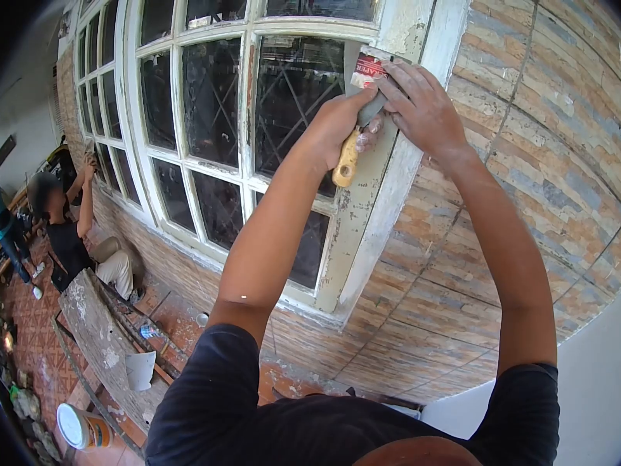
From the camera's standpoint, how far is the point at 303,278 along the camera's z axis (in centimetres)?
76.0

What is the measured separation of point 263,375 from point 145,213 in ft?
3.853

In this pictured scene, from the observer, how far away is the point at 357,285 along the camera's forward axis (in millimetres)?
650

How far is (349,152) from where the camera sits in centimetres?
30.3

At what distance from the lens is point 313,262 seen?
2.405ft

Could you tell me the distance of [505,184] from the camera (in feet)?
0.977

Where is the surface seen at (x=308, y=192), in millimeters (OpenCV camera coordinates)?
(-2, -51, 299)

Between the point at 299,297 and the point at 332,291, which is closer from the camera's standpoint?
the point at 332,291

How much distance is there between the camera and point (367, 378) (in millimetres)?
1076

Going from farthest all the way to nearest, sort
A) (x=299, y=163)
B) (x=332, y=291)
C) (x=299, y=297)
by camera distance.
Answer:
1. (x=299, y=297)
2. (x=332, y=291)
3. (x=299, y=163)

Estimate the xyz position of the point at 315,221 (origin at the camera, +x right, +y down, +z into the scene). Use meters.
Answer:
(0.015, -0.035, 0.747)

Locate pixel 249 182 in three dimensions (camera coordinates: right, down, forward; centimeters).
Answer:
(-15.2, -12.4, 57.0)

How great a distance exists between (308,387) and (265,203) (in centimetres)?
140.2

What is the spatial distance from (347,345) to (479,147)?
84.0 centimetres

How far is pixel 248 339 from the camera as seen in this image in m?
0.257

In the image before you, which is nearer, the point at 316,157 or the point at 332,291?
the point at 316,157

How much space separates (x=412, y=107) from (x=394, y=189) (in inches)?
7.54

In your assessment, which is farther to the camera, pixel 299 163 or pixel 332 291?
pixel 332 291

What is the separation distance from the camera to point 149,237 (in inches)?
43.58

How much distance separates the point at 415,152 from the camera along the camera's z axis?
36.6 centimetres

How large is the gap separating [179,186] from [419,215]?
78.3 centimetres

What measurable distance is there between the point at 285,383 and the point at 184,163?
132.5 cm

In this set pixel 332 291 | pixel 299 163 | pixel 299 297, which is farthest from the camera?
pixel 299 297
